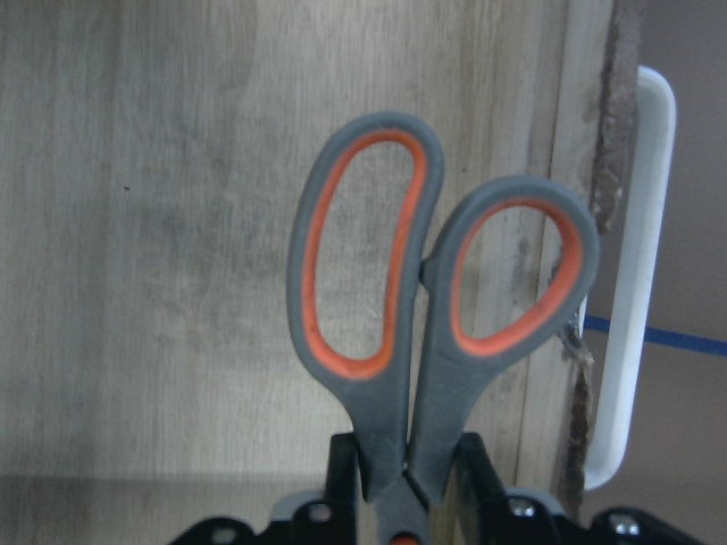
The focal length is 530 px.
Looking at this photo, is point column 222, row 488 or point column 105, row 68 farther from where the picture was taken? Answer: Point column 222, row 488.
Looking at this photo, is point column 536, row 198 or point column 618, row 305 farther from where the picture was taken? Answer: Point column 618, row 305.
